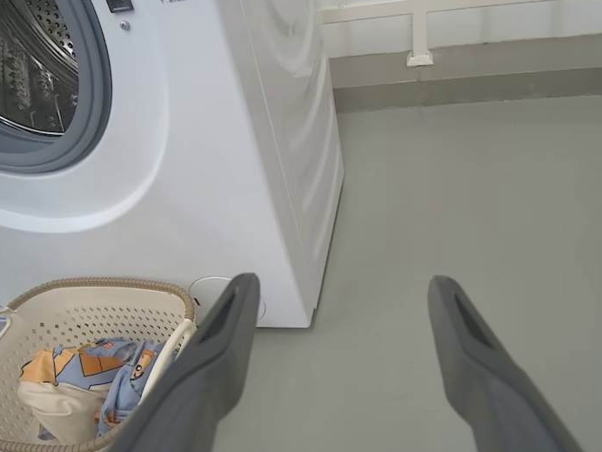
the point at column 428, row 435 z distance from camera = 467 millimeters.
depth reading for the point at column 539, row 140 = 870 millimeters.
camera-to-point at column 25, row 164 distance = 513 millimeters.
